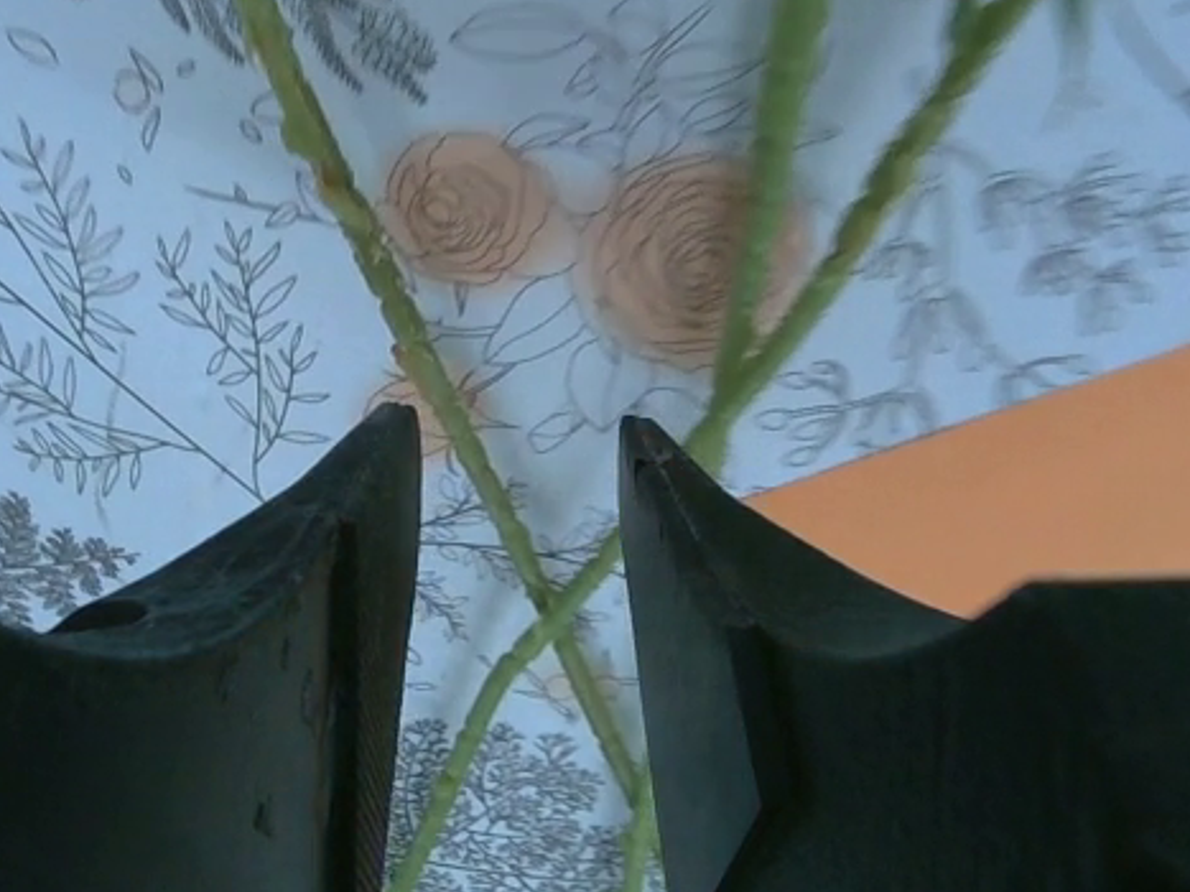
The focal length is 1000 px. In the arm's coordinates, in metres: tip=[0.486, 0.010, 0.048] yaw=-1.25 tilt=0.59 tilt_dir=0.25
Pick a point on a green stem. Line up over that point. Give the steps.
Green stem: pixel (791, 59)
Where the gripper would land: (509, 362)
Offset right in the image ≈ 0.046 m
Offset up in the image ≈ 0.052 m
Image right, in the arm's axes = (cos(yaw), sin(yaw)) = (cos(-1.25), sin(-1.25)) = (0.315, -0.949)
Image up, in the arm's axes = (-sin(yaw), cos(yaw)) = (0.949, 0.315)
Move = offset right × image right + offset up × image up = 0.046 × (0.315, -0.949) + 0.052 × (0.949, 0.315) = (0.064, -0.027) m
New position = tip + move = (0.486, 0.010) + (0.064, -0.027) = (0.550, -0.017) m
Distance to move = √(0.064² + (-0.027)²) = 0.069 m
Lined up already (within 0.02 m)? 0.069 ≥ 0.02, so no
